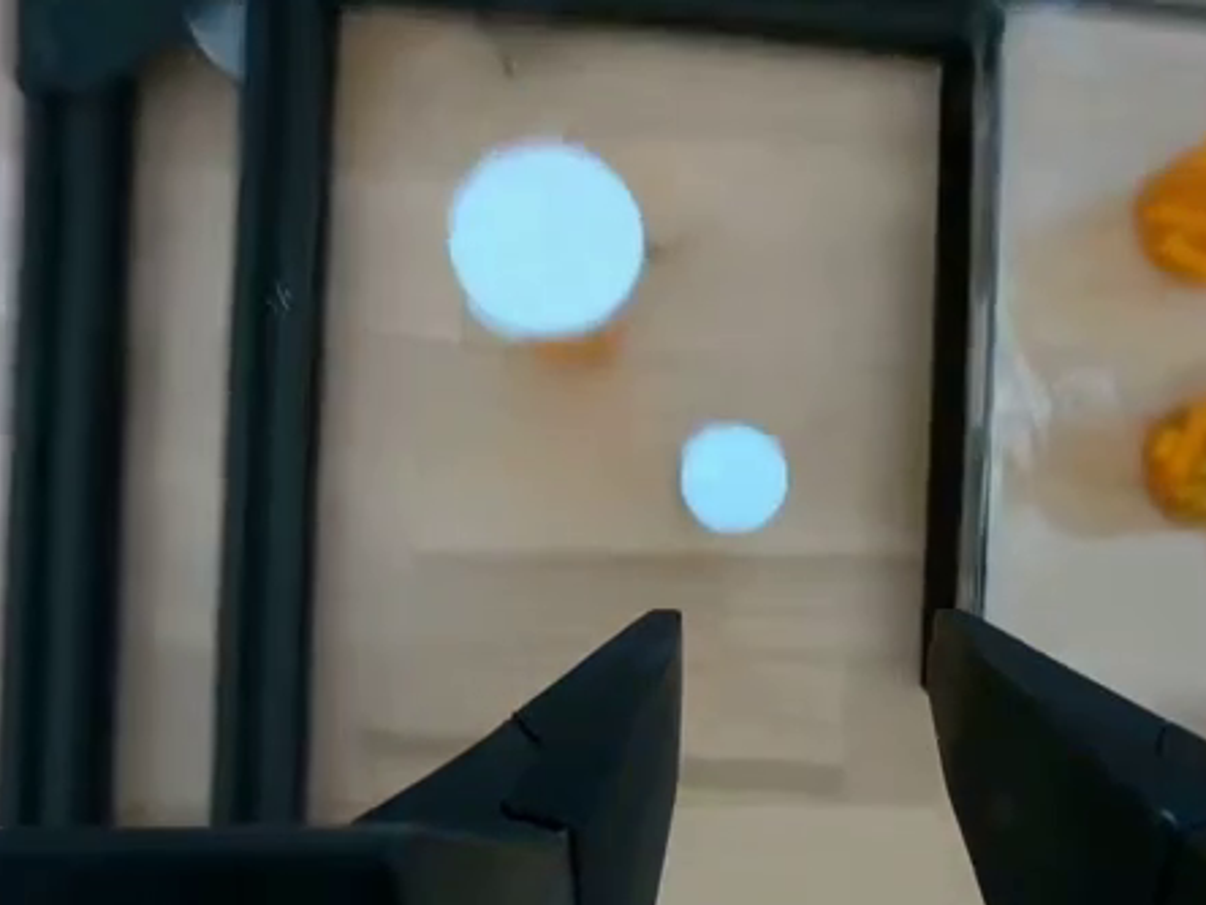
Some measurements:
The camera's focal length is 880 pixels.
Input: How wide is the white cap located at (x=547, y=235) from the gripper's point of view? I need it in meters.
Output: I'd estimate 0.045 m.
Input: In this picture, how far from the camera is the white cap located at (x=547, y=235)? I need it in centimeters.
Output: About 20.5 cm from the camera.
